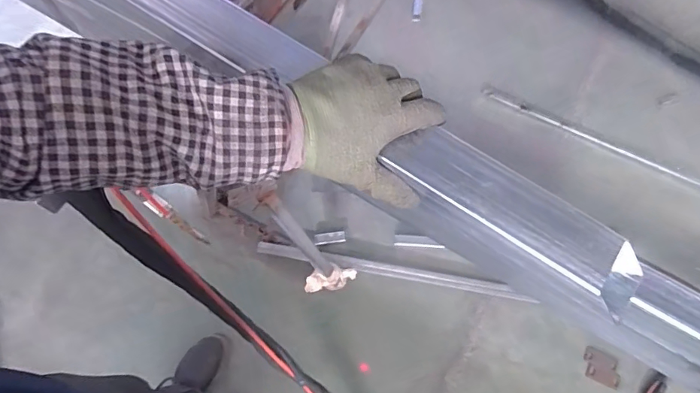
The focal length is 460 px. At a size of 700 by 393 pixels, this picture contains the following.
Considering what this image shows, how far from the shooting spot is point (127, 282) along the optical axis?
1338mm

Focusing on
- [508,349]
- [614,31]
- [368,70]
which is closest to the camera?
[368,70]

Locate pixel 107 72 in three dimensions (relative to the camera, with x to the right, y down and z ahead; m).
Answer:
(-0.160, -0.082, 0.323)

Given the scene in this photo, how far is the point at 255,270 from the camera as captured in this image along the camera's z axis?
133.3 centimetres

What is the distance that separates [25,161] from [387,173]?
0.880ft

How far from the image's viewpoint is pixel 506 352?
3.996ft

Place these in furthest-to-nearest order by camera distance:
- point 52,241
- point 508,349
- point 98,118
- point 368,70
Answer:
1. point 52,241
2. point 508,349
3. point 368,70
4. point 98,118

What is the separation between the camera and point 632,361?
1.198m

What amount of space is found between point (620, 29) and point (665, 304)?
1504 mm

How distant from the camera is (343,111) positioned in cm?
39.1

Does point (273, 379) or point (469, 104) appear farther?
point (469, 104)

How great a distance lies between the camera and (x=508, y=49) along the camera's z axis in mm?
1555

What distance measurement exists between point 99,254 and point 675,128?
5.893 ft

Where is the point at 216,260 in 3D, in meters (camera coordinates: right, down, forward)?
(-0.378, 0.185, 1.345)

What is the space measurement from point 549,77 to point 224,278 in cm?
120.1

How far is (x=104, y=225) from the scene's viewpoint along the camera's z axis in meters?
0.653

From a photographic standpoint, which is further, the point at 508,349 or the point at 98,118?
the point at 508,349

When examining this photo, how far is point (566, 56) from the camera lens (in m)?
1.534

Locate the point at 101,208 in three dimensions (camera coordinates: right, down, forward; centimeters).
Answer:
(-33.4, 1.8, 64.7)

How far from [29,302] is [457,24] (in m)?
1.551

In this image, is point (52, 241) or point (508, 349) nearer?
point (508, 349)

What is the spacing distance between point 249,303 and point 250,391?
0.774ft

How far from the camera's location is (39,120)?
0.303 meters
